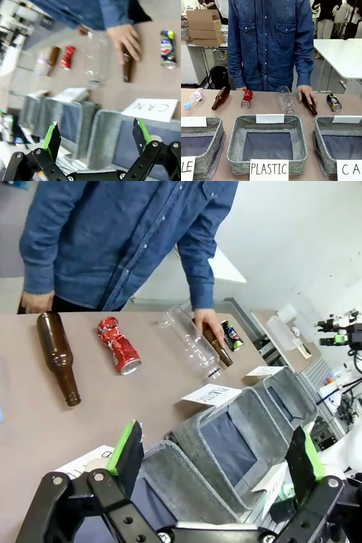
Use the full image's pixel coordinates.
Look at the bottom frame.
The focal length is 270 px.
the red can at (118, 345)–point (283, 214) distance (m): 2.937
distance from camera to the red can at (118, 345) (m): 0.590
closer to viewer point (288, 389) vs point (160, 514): point (160, 514)
